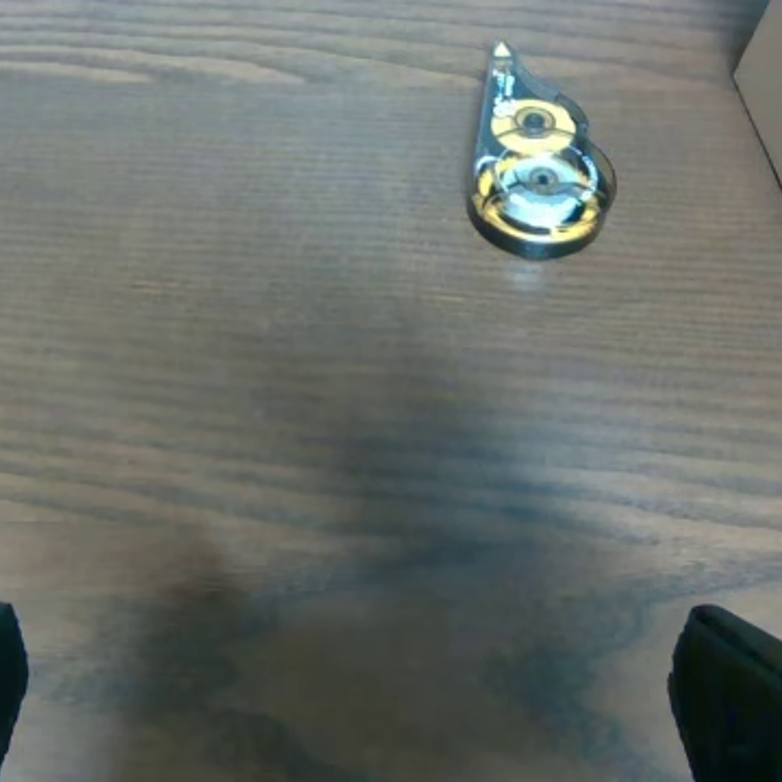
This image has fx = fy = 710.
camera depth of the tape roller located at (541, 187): 9.0 in.
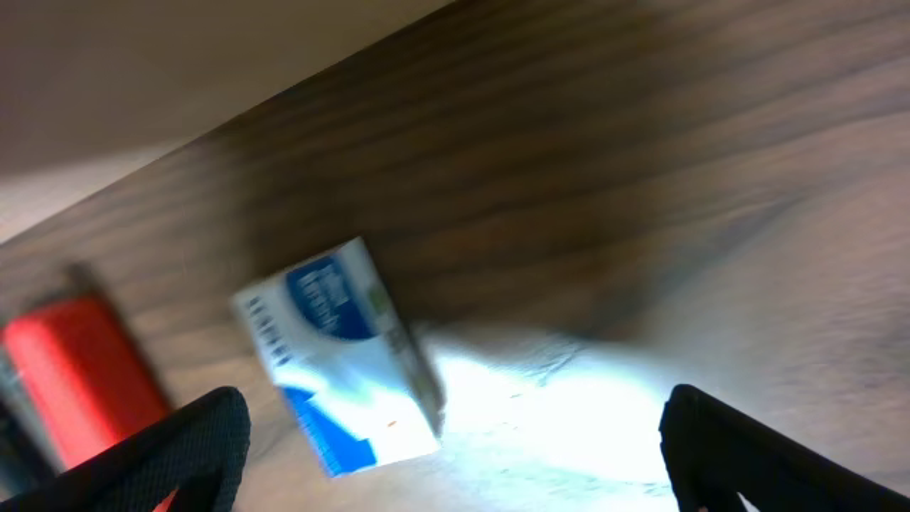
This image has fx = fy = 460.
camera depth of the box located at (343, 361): 4.1 in.
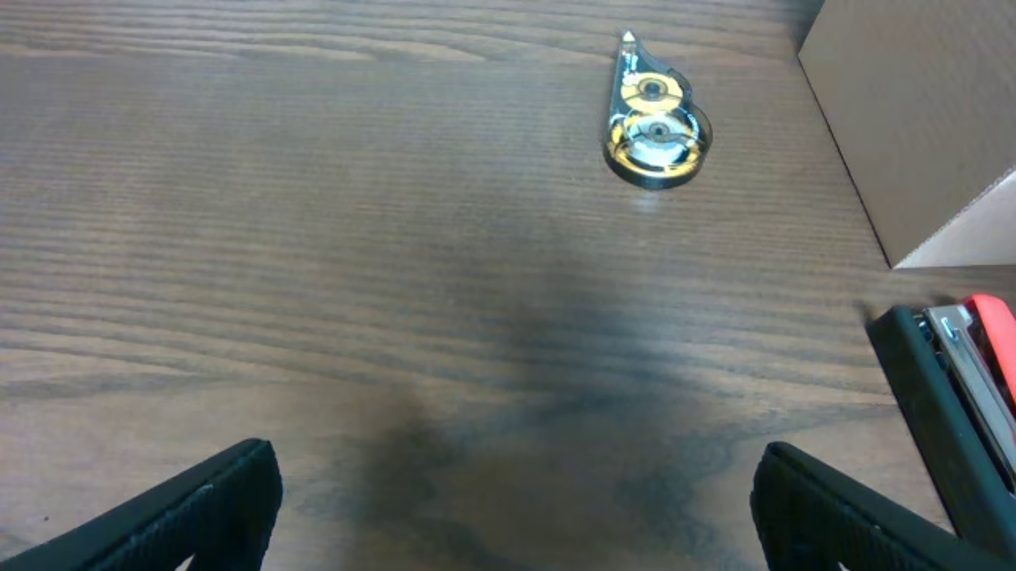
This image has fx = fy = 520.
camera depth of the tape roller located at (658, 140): 9.0 in.
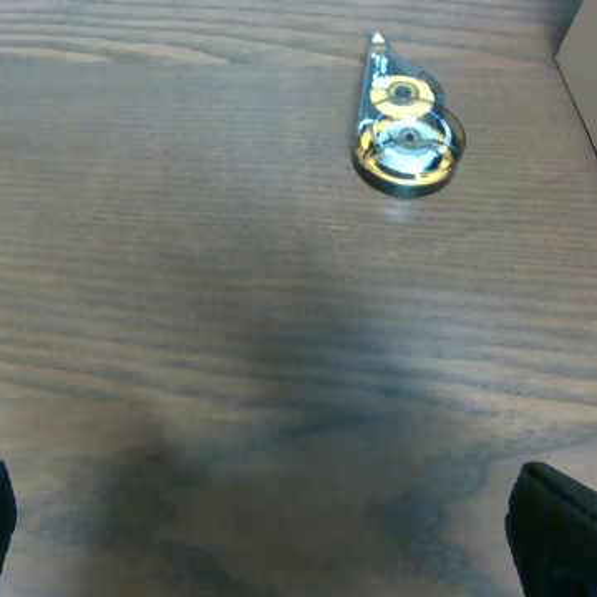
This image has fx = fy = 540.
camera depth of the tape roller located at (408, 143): 9.0 in.
